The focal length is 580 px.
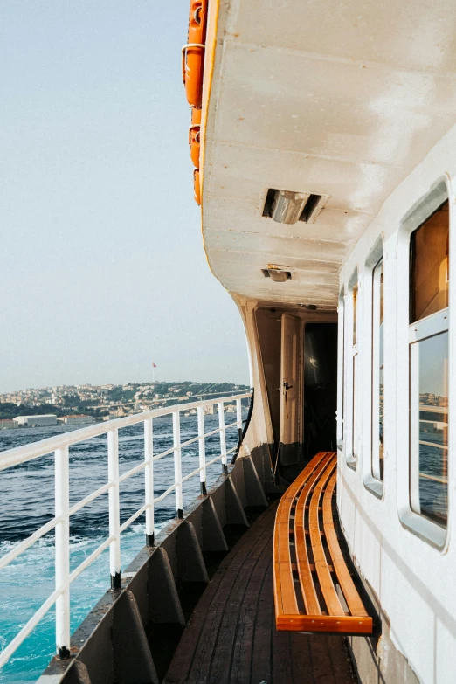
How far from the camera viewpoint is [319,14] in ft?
4.61

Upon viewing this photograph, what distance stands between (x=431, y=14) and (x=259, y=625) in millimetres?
3144

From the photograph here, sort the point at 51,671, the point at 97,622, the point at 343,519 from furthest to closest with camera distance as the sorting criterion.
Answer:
the point at 343,519, the point at 97,622, the point at 51,671

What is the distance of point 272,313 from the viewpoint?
26.0 feet

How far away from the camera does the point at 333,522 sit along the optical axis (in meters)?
4.18

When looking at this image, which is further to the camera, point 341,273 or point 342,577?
point 341,273

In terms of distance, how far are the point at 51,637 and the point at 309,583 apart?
3.77 meters

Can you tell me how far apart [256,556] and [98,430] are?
8.61 feet

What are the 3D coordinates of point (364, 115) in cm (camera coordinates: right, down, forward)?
(46, -76, 195)

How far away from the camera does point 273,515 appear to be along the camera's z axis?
6074 mm

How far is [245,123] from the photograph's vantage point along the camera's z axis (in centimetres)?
208

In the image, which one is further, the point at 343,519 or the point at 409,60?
the point at 343,519

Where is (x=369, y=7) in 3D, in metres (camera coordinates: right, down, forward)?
(0.33, -0.79, 1.36)

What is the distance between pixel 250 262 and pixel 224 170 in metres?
2.01

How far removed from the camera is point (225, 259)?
446 cm

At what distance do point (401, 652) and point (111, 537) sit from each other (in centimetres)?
134

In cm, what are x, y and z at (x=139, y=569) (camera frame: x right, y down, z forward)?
(-48, 123, 314)

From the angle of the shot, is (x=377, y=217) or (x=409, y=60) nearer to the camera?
(x=409, y=60)

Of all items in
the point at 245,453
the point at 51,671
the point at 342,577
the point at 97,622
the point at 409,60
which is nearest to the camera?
the point at 409,60

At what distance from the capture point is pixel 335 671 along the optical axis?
112 inches

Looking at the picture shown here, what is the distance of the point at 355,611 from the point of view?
8.21 ft

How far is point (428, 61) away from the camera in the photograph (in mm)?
1566

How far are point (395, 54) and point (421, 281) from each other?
3.26ft
